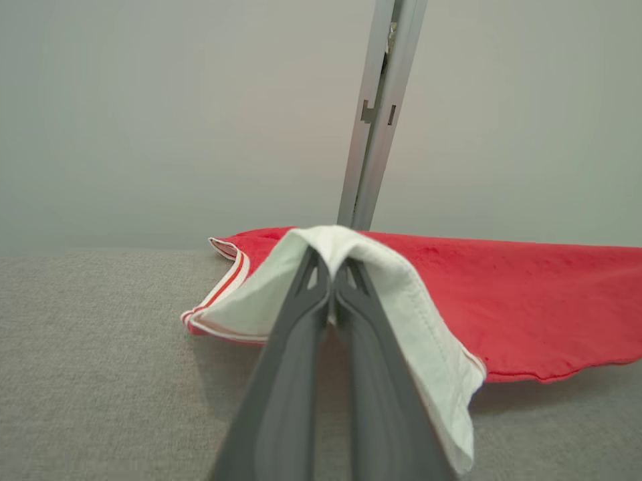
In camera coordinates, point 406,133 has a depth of 59.8 centimeters.
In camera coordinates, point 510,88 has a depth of 58.9 centimeters.
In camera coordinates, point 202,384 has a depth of 20.3 centimeters.
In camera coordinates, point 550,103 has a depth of 61.9 centimeters.
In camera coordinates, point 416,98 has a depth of 56.7 centimeters.
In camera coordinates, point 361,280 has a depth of 8.6 centimeters.
